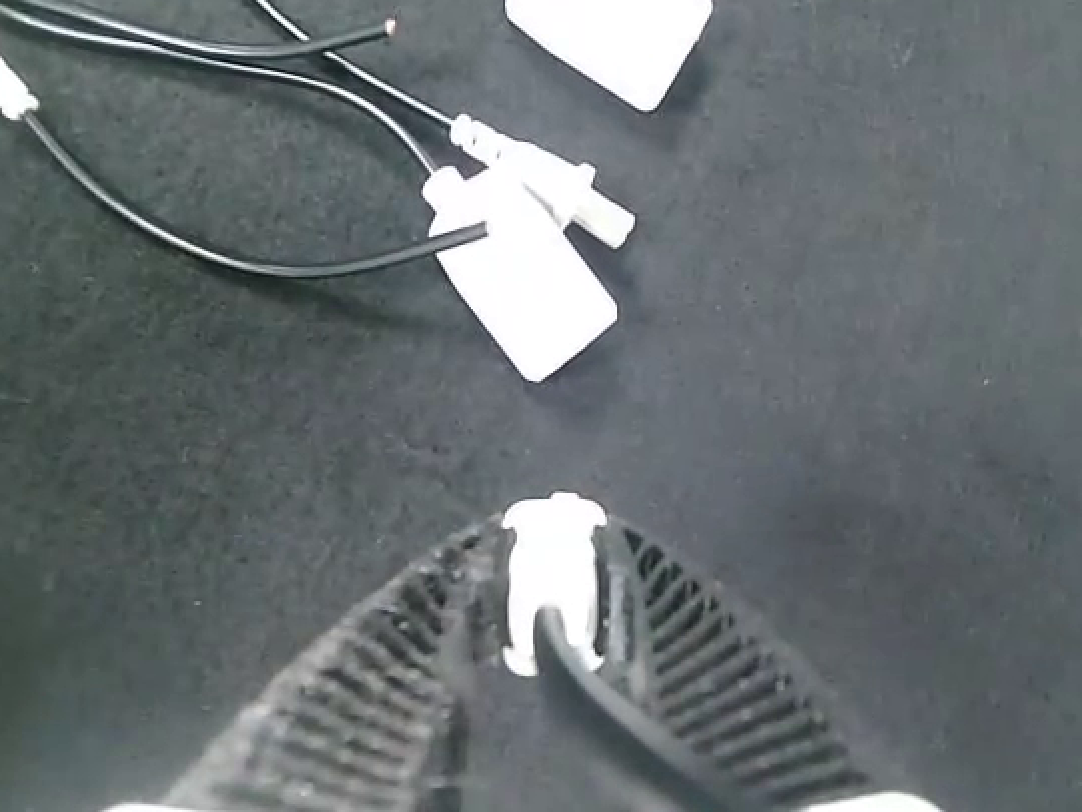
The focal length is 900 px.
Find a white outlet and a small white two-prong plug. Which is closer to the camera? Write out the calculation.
White outlet: pixel (528, 300), depth ≈ 22.4 cm
Small white two-prong plug: pixel (553, 537), depth ≈ 12.5 cm
Depths: 12.5 < 22.4
Closer to the camera: small white two-prong plug
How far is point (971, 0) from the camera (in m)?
0.275
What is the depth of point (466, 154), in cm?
24.2
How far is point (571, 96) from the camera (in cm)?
24.9
